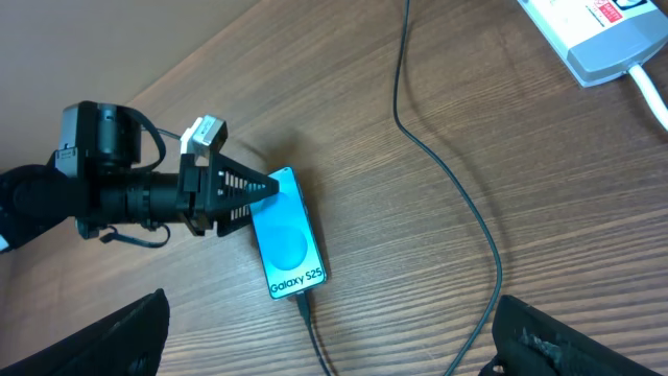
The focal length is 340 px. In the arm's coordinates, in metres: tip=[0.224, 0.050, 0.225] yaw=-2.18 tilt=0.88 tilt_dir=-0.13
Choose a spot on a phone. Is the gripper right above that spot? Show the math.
Phone: at (293, 265)
Going straight down, the gripper lands at: (465, 305)
Gap right in the image: about -0.168 m
Gap up in the image: about 0.039 m
Image right, in the arm's axes = (cos(yaw), sin(yaw)) = (cos(-2.18), sin(-2.18)) = (-0.572, -0.820)
Image up, in the arm's axes = (-sin(yaw), cos(yaw)) = (0.820, -0.572)
Move = gap right * image right + gap up * image up = -0.168 * (-0.572, -0.820) + 0.039 * (0.820, -0.572) = (0.128, 0.115) m
Target = tip + move = (0.224, 0.050) + (0.128, 0.115) = (0.352, 0.165) m
Length of the move = sqrt(0.128^2 + 0.115^2) = 0.172 m
Lined up (within 0.02 m)? 0.172 >= 0.02, so no
